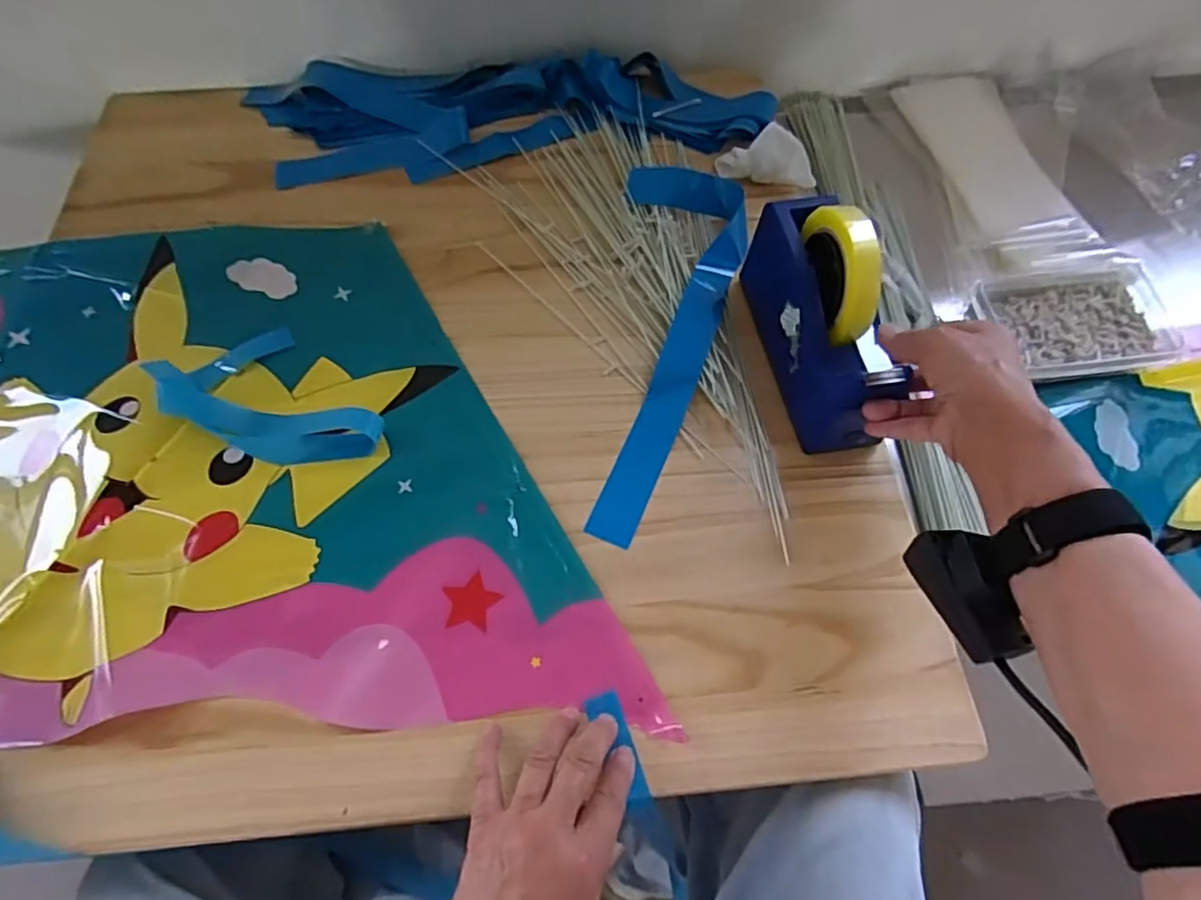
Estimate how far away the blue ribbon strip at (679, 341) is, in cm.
57.1
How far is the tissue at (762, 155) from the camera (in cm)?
66.5
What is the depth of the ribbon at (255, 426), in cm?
53.9
